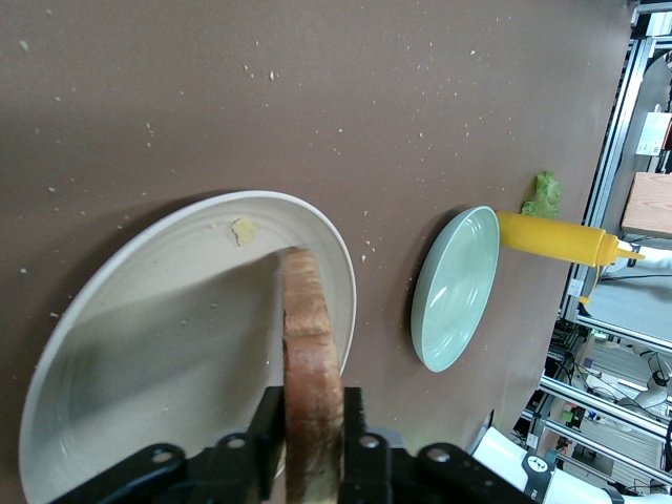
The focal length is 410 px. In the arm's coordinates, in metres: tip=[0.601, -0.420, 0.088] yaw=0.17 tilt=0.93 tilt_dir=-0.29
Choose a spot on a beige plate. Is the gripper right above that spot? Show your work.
Beige plate: pixel (159, 348)
Going straight down, the gripper lands at: (193, 331)
Offset right in the picture ≈ -0.020 m
Offset up in the picture ≈ 0.001 m
Picture right, in the arm's axes = (cos(yaw), sin(yaw)) = (cos(0.17), sin(0.17)) = (0.986, 0.169)
Picture up, in the arm's axes = (-sin(yaw), cos(yaw)) = (-0.169, 0.986)
Move = offset right * picture right + offset up * picture up = -0.020 * (0.986, 0.169) + 0.001 * (-0.169, 0.986) = (-0.020, -0.002) m
Target = tip + move = (0.601, -0.420) + (-0.020, -0.002) = (0.581, -0.422) m
Distance to move = sqrt((-0.020)^2 + (-0.002)^2) = 0.02010 m
Lined up (within 0.02 m)? 0.02010 >= 0.02, so no
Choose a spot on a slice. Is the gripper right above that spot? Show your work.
Slice: pixel (310, 327)
Going straight down, the gripper lands at: (193, 331)
Offset right in the picture ≈ 0.016 m
Offset up in the picture ≈ 0.025 m
Picture right, in the arm's axes = (cos(yaw), sin(yaw)) = (cos(0.17), sin(0.17)) = (0.986, 0.169)
Picture up, in the arm's axes = (-sin(yaw), cos(yaw)) = (-0.169, 0.986)
Move = offset right * picture right + offset up * picture up = 0.016 * (0.986, 0.169) + 0.025 * (-0.169, 0.986) = (0.012, 0.027) m
Target = tip + move = (0.601, -0.420) + (0.012, 0.027) = (0.613, -0.393) m
Distance to move = sqrt(0.012^2 + 0.027^2) = 0.030 m
Lined up (within 0.02 m)? 0.030 >= 0.02, so no
